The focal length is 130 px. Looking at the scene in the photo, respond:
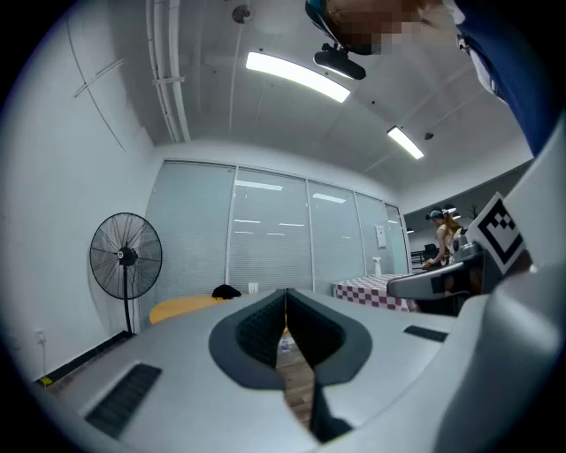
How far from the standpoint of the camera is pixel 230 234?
160.5cm

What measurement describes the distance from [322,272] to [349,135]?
306.5 centimetres

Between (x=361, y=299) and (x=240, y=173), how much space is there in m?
2.36

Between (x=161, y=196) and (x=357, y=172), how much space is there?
13.034 feet

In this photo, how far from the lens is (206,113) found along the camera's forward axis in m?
1.83

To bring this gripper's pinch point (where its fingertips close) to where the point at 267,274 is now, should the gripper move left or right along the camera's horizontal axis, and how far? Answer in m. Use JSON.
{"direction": "left", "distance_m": 0.226}

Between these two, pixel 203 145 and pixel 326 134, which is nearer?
pixel 203 145

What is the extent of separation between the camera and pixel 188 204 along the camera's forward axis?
58.84 inches

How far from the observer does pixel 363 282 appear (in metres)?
1.68

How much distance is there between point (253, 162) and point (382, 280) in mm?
2693

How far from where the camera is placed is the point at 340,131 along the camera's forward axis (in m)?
2.49

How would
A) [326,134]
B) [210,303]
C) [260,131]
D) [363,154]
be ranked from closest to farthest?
[210,303] < [260,131] < [326,134] < [363,154]

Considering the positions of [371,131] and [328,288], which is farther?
[371,131]

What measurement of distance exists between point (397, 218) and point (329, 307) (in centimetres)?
477.1

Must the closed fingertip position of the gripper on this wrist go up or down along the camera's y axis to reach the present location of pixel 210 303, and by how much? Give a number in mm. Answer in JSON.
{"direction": "down", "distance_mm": 552}

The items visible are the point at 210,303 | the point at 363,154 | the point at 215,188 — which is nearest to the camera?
the point at 210,303

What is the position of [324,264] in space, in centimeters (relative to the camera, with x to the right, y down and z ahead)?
(61.9, 58.6, 200.0)

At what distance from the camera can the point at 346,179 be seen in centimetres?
275.3

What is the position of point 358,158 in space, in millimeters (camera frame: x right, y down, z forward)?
(2089, -1921, 3250)

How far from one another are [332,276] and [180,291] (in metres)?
2.11

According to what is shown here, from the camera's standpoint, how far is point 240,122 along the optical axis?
210.3 cm

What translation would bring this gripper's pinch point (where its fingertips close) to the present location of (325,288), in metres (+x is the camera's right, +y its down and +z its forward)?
(0.613, 0.902, 1.785)

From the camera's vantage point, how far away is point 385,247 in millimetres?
2753

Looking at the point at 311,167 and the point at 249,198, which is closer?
the point at 249,198

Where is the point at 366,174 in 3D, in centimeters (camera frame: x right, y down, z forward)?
(224.3, -142.6, 318.4)

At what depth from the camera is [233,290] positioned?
1240mm

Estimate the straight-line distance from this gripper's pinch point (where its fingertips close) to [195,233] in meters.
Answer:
1.73
